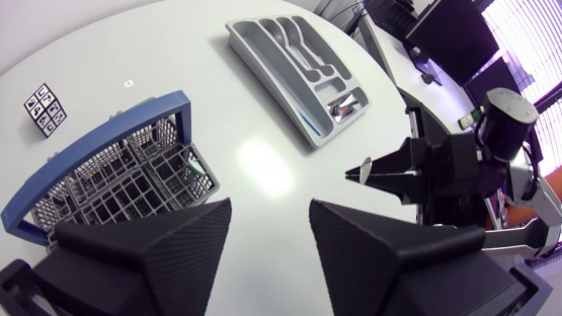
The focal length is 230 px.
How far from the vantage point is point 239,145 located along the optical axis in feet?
1.378

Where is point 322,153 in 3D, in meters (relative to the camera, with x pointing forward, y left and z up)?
(0.500, -0.091, 0.010)

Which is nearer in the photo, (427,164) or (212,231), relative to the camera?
(212,231)

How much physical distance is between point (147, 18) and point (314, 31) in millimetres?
480

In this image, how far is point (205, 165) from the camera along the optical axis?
25.4 cm

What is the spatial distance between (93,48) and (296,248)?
0.609 meters

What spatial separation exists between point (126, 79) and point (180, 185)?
29.8 centimetres

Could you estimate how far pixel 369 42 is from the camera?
1076 millimetres

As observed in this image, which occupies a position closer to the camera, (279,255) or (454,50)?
(279,255)

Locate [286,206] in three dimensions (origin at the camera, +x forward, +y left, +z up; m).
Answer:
(0.414, -0.010, -0.088)

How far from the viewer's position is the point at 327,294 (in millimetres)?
378

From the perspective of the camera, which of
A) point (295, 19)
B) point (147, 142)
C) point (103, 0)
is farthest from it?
point (295, 19)

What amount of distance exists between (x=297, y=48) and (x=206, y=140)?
0.397 metres

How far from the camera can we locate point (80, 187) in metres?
0.179

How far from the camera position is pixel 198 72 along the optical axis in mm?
442

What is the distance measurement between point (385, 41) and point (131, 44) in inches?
44.94

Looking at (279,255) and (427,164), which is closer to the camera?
(427,164)

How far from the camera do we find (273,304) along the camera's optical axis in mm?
333

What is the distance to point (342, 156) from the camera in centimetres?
52.4

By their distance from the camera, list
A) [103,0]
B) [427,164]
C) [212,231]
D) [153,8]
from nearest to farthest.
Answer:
[212,231] → [427,164] → [103,0] → [153,8]

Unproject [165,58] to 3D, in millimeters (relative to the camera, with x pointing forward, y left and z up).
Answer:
(419, 250, 215)

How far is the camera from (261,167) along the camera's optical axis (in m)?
0.423
